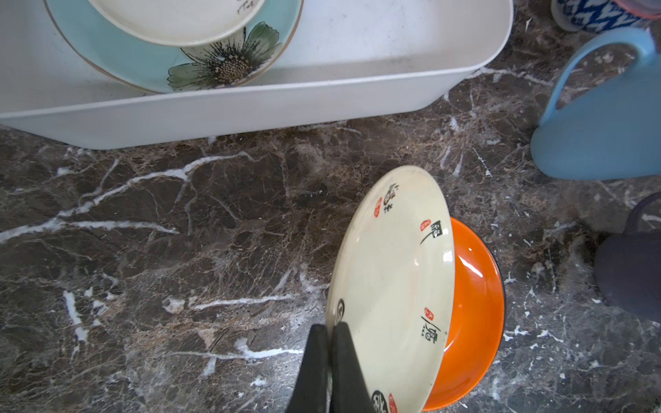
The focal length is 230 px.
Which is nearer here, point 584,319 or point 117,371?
point 117,371

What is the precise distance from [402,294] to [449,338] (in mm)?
92

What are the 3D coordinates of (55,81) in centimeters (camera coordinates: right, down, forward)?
(-22.3, -9.6, 18.9)

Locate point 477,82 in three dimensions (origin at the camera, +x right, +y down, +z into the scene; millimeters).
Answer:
(160, -124, 248)

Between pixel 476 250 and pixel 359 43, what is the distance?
216mm

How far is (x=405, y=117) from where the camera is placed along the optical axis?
233mm

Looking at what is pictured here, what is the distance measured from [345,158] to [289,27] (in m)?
0.115

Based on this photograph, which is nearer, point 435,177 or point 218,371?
point 218,371

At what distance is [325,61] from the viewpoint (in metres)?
0.223

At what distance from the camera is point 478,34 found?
18.6cm

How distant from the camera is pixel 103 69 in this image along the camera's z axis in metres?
0.172

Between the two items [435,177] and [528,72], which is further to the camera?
[528,72]

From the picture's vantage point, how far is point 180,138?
0.185 meters

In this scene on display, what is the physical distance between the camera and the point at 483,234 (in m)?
0.235

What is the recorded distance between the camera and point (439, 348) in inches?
6.90

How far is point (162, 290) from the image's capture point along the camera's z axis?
191mm

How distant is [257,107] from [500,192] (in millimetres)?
247

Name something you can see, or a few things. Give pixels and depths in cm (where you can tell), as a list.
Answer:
- light blue mug (604, 136)
- teal flower plate (143, 64): 18.6 cm
